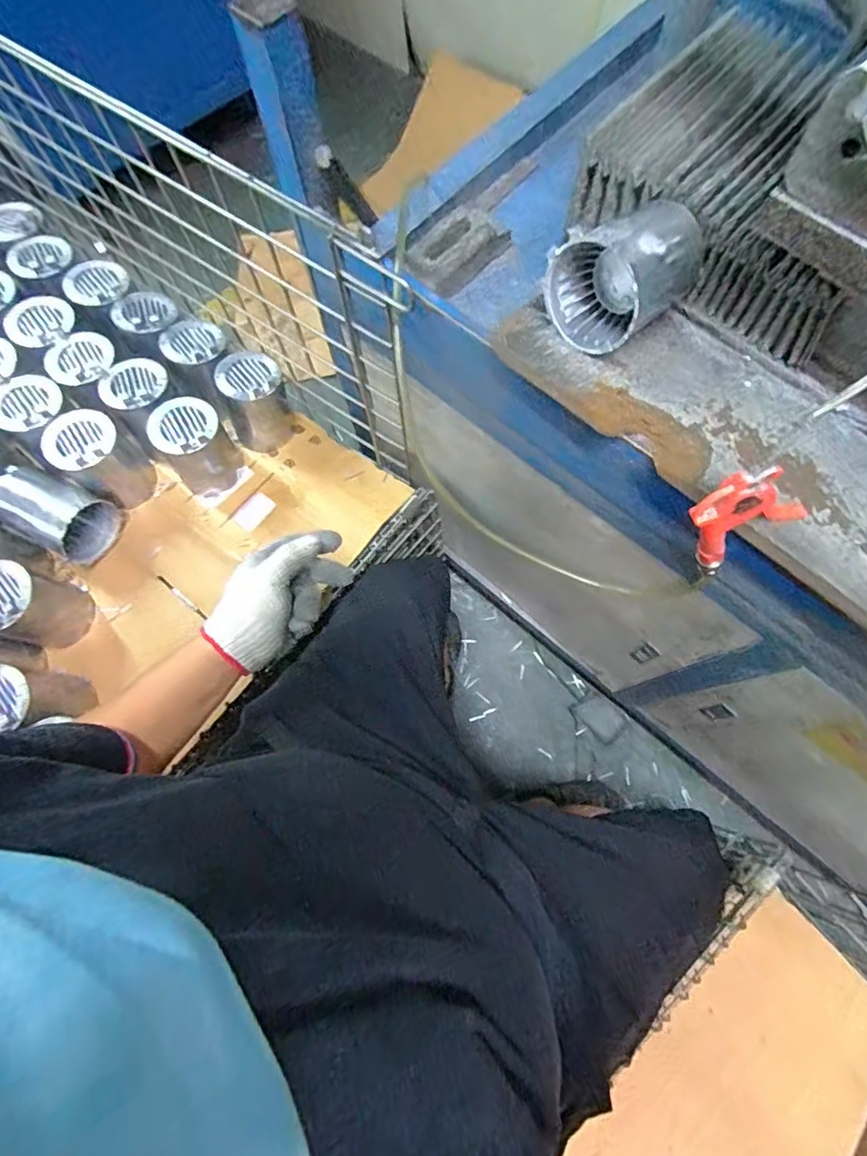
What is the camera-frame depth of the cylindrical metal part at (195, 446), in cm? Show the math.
Edges: (164, 402), (228, 492)
True size parallel to the image plane ≈ 15.7 cm
Size in the image = √((228 - 164)² + (492 - 402)²) = 110 px
Focal length ≈ 530 px
Depth = focal length · true size / size in the image = 530 · 15.7 / 110 = 75.6 cm
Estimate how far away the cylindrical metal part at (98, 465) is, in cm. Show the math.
Edges: (56, 417), (148, 500)
True size parallel to the image plane ≈ 17.3 cm
Size in the image = √((148 - 56)² + (500 - 417)²) = 124 px
Depth = focal length · true size / size in the image = 530 · 17.3 / 124 = 73.9 cm
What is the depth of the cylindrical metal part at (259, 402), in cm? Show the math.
Edges: (232, 353), (277, 452)
True size parallel to the image plane ≈ 16.2 cm
Size in the image = √((277 - 232)² + (452 - 353)²) = 109 px
Depth = focal length · true size / size in the image = 530 · 16.2 / 109 = 78.8 cm
